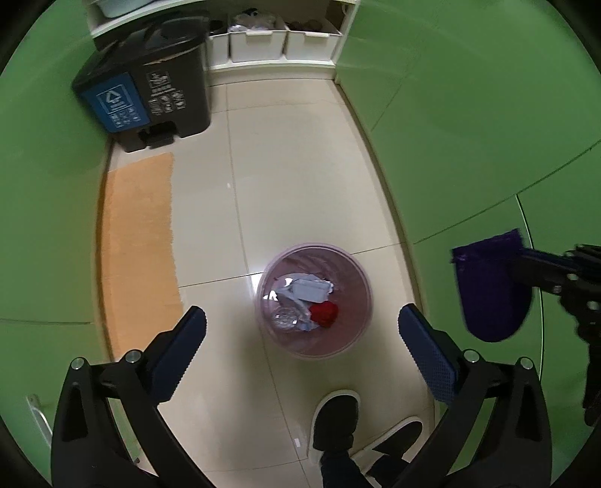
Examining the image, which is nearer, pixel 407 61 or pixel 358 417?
pixel 407 61

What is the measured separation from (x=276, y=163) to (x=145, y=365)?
68.0 centimetres

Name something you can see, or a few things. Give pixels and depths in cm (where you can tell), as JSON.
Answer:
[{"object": "orange mat", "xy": [139, 247], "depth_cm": 54.6}, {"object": "small pink waste bin", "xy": [360, 285], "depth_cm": 42.2}, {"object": "blue recycling label", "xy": [118, 105]}]

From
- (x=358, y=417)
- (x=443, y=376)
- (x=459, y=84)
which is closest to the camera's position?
(x=443, y=376)

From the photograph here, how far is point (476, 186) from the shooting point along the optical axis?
35.5 cm

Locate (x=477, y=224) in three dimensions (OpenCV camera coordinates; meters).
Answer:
(0.366, -0.038, 0.371)

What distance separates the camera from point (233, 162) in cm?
65.7

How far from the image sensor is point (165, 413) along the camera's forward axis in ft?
1.43

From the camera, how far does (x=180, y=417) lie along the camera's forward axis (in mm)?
442

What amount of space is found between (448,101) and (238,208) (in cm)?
59.9

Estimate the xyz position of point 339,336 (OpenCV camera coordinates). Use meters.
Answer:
(0.079, 0.190, 0.434)

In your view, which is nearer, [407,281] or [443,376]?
[443,376]

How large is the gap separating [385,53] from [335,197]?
48.7 centimetres

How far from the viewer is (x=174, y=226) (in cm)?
58.0

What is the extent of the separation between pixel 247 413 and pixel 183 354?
579mm

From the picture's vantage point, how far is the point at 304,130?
72.8cm

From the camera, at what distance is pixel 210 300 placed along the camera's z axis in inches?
21.66

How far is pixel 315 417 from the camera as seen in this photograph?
0.49 metres
